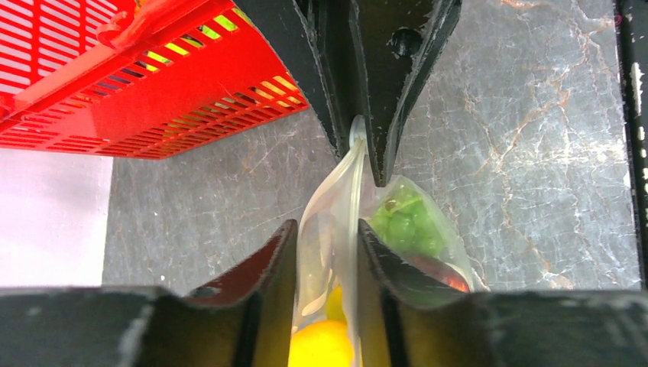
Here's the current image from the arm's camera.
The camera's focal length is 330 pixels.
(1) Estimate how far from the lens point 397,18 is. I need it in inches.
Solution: The depth is 3.0 inches.
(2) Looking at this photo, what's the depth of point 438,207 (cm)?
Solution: Its depth is about 33.3 centimeters.
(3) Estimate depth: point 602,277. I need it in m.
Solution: About 0.271 meters.
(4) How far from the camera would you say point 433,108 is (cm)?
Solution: I'd estimate 34.8 centimeters.
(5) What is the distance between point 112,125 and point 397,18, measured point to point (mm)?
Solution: Around 362 millimeters, point to point.
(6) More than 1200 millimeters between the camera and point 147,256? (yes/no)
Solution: No.
